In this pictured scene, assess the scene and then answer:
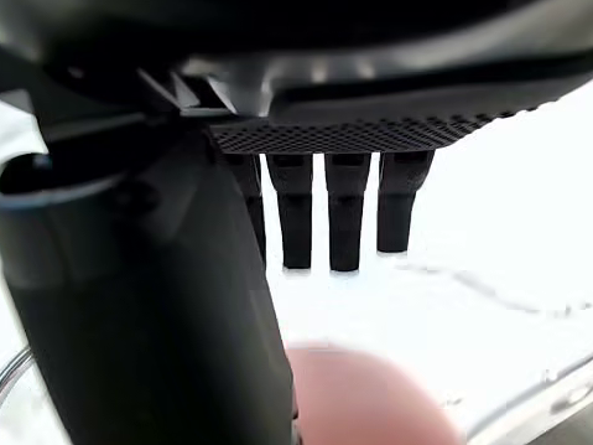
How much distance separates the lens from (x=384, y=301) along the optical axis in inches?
15.03

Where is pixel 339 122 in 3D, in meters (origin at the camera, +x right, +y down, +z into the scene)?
(0.008, -0.017, 0.067)

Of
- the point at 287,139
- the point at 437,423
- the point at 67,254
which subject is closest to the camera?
the point at 67,254

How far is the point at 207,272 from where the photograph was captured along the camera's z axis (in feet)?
0.172

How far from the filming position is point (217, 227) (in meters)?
0.055

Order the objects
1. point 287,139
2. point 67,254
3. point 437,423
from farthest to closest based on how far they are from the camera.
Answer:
point 437,423 → point 287,139 → point 67,254

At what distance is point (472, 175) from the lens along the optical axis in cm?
39.4

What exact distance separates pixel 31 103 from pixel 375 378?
0.319 m

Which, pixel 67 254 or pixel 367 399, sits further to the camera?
pixel 367 399

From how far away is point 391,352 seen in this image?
0.358 meters

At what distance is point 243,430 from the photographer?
57 mm

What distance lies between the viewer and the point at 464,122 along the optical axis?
7.0cm

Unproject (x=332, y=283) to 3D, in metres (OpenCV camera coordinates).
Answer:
(0.040, 0.068, 0.414)

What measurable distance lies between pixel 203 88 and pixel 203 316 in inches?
1.28

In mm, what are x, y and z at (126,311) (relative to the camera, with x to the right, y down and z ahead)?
(-20, 11, 46)

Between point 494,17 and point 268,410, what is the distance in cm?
6.5

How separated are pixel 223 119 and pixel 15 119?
0.928 meters

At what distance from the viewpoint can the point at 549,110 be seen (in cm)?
38.8

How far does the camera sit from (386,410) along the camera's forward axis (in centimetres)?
27.1

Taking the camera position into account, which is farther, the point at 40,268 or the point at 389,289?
the point at 389,289

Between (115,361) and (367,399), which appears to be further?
(367,399)

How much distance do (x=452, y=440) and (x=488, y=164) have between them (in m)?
0.277
